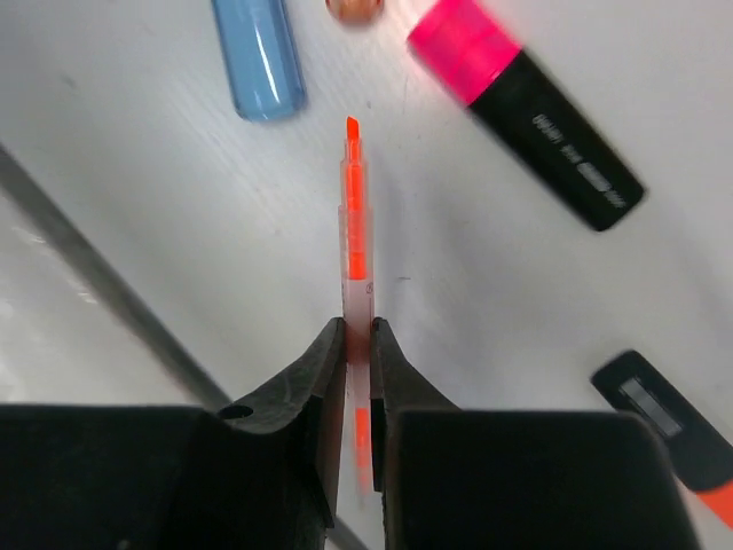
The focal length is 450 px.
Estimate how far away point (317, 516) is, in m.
0.074
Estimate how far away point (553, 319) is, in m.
0.197
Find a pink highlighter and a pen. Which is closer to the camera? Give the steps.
Pink highlighter: pixel (474, 57), depth ≈ 15.2 cm
Pen: pixel (355, 211), depth ≈ 13.1 cm
Comparison: 13.1 < 15.2
Closer: pen
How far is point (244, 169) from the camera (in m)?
0.188
